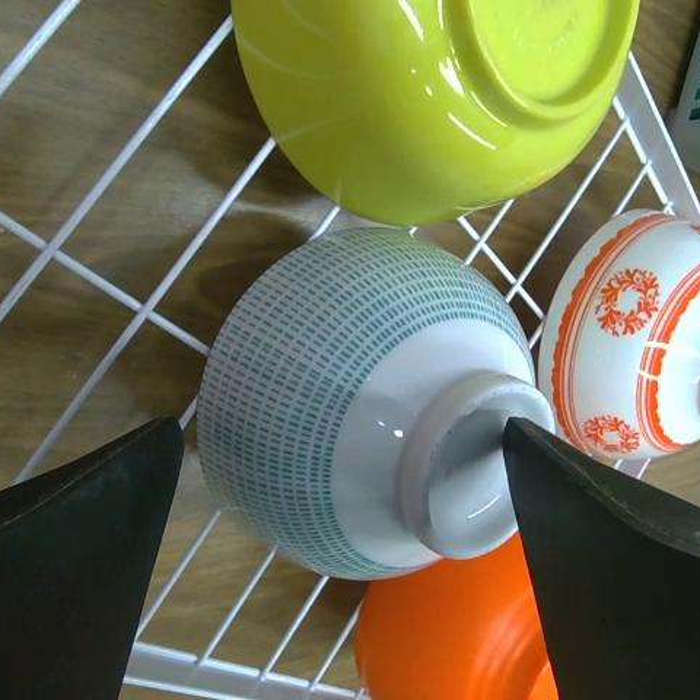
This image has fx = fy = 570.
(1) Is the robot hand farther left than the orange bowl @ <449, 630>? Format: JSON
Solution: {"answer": true}
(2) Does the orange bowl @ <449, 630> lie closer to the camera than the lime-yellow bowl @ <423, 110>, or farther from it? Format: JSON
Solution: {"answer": "farther"}
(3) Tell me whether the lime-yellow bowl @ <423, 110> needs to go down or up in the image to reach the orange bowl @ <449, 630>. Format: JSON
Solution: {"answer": "down"}
